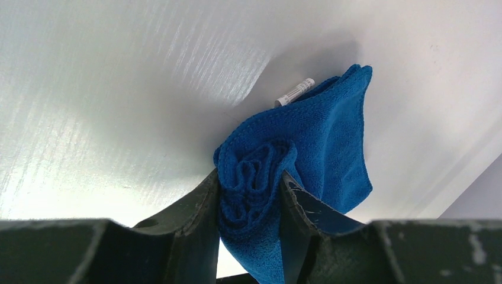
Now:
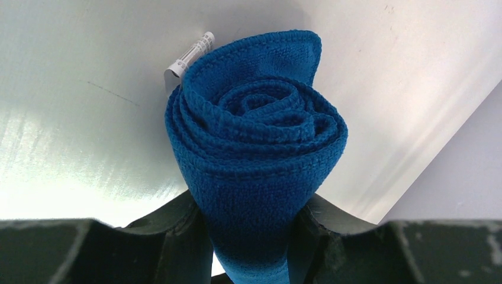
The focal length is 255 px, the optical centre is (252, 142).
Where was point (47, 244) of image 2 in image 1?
on the gripper
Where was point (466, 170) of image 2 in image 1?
out of view
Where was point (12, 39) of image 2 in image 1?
[197, 94]
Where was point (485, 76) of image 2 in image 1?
out of view
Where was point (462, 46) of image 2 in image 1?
out of view
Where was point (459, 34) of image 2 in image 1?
out of view
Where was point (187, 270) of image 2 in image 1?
on the gripper
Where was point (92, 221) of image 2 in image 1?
on the gripper
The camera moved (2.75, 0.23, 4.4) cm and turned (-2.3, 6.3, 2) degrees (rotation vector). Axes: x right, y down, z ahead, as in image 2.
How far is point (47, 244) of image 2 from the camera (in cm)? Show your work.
In image 1: it moves with the camera, so can't triangulate
Depth by eye: about 3.2 cm
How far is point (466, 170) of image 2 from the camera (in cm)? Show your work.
In image 1: out of view, so can't triangulate
Depth by eye: about 62.5 cm
